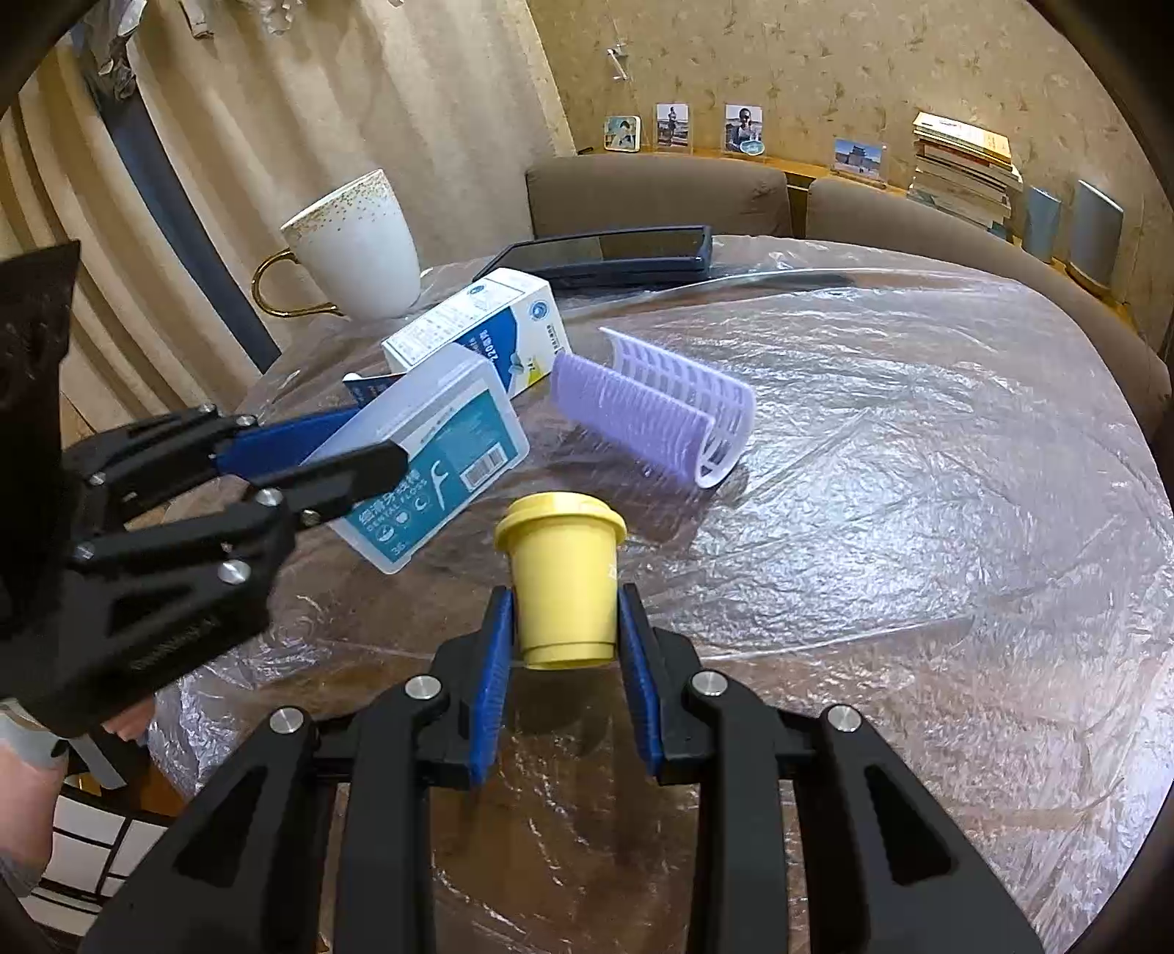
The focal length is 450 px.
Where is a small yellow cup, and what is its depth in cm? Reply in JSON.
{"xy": [563, 580], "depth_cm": 10.4}
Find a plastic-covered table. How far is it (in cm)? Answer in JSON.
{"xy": [918, 514], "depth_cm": 11.9}
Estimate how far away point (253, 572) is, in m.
0.084
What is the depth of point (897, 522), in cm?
12.1
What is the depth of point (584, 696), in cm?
12.1
